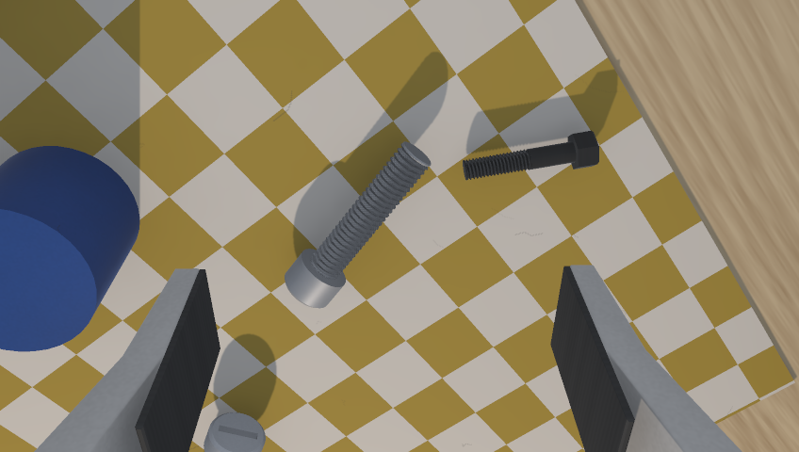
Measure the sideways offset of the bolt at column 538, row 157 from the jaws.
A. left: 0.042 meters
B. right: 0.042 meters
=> B
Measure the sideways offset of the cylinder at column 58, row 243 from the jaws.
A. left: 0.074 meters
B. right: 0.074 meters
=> A
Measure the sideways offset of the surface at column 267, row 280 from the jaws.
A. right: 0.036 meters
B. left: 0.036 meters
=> B
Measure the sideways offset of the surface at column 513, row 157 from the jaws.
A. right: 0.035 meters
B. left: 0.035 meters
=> A
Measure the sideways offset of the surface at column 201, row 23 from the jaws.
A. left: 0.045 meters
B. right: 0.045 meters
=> A
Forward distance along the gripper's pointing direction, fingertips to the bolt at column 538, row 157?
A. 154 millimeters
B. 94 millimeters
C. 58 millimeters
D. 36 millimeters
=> C
